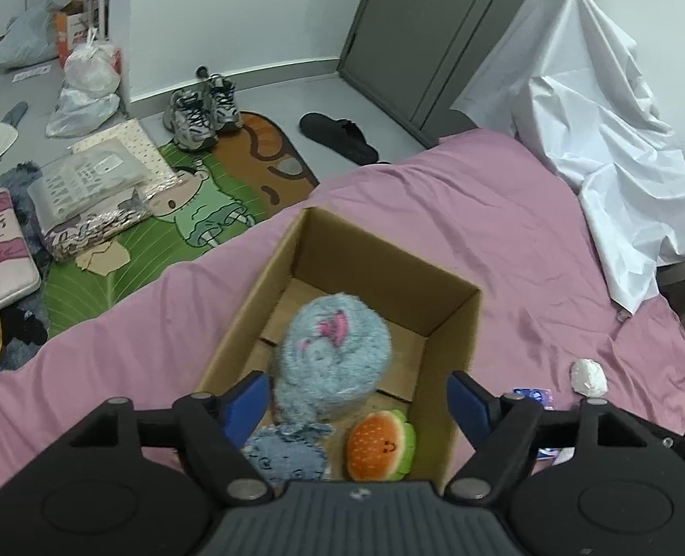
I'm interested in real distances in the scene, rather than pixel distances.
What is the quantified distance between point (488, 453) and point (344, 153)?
1.15 meters

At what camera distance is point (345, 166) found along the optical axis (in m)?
1.12

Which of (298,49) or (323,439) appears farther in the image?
(298,49)

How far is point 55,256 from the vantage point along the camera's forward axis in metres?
0.67

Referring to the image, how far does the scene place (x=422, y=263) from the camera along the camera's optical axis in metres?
0.28

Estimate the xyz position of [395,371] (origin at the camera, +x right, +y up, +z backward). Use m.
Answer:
(0.044, -0.079, -0.314)

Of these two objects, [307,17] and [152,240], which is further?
[307,17]

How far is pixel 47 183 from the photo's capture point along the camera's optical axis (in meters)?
0.74

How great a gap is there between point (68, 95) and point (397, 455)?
3.997ft

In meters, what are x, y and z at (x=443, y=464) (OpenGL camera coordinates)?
(0.058, -0.110, -0.200)

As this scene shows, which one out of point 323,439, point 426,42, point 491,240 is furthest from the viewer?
point 426,42

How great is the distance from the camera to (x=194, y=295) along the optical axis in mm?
302

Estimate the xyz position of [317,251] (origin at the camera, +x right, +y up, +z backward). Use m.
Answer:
(-0.020, 0.022, -0.305)

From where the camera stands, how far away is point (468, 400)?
11.7 centimetres

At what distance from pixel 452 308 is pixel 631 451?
245mm

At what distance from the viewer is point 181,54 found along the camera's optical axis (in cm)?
95.4

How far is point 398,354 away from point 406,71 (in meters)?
1.24

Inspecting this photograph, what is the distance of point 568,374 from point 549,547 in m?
0.39

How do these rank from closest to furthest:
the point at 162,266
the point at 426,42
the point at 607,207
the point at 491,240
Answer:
the point at 491,240 → the point at 607,207 → the point at 162,266 → the point at 426,42

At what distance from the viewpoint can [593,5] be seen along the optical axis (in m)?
0.48

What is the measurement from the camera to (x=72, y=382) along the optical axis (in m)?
0.23

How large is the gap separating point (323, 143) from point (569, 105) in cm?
75.9

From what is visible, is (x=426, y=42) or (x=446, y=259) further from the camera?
(x=426, y=42)
